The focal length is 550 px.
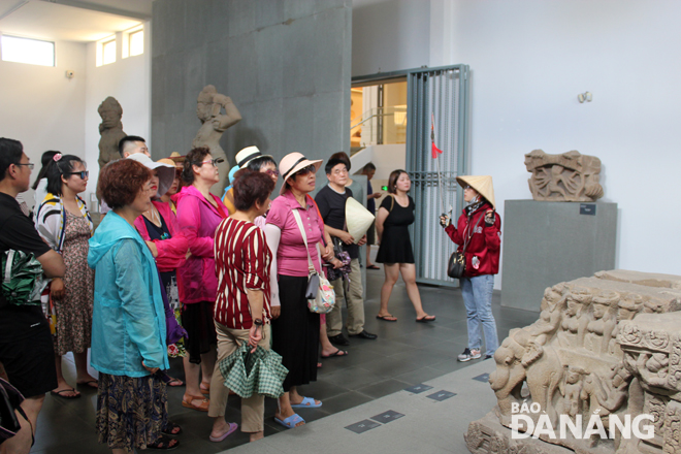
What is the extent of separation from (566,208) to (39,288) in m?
5.48

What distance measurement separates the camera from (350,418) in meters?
3.22

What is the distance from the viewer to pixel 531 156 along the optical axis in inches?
262

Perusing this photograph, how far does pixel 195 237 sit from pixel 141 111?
978cm

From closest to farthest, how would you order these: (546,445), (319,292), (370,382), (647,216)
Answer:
(546,445) < (319,292) < (370,382) < (647,216)

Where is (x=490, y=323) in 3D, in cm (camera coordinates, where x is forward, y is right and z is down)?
(447, 123, 79)

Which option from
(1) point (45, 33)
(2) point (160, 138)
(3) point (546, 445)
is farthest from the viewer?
(1) point (45, 33)

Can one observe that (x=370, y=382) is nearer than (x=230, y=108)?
Yes

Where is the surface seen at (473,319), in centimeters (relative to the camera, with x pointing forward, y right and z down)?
(461, 112, 78)

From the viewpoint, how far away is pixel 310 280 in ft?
11.0

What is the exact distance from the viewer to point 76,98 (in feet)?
46.4

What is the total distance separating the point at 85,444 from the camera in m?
3.11

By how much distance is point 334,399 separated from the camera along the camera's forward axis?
380 cm

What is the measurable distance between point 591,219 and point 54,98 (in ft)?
42.8

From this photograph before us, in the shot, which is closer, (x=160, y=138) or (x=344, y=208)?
(x=344, y=208)

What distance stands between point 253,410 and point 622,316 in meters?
1.92

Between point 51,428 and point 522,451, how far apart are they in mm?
2714

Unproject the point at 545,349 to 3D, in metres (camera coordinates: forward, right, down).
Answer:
(2.72, 1.02, 0.61)

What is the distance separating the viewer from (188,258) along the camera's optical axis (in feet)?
11.8

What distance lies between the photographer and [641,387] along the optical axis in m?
2.30

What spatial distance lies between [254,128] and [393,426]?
5.98 metres

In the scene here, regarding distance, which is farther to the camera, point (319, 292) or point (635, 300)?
point (319, 292)

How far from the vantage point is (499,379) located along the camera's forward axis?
8.99 ft
